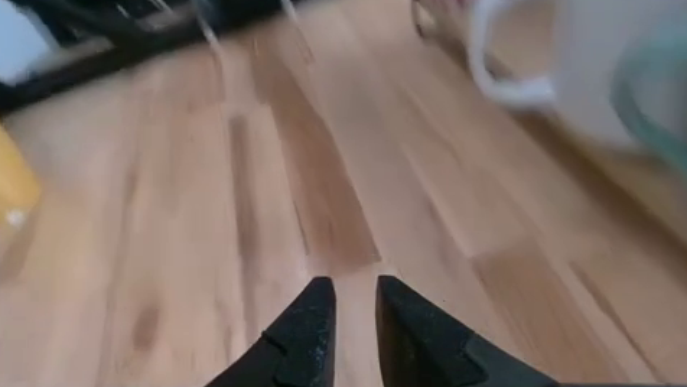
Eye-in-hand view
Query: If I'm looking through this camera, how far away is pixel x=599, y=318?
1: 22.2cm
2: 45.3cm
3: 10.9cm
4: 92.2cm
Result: 1
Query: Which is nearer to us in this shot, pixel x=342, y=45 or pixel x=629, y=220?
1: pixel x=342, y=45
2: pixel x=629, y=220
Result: 2
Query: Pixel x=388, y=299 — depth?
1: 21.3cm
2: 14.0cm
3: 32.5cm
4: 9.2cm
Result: 4
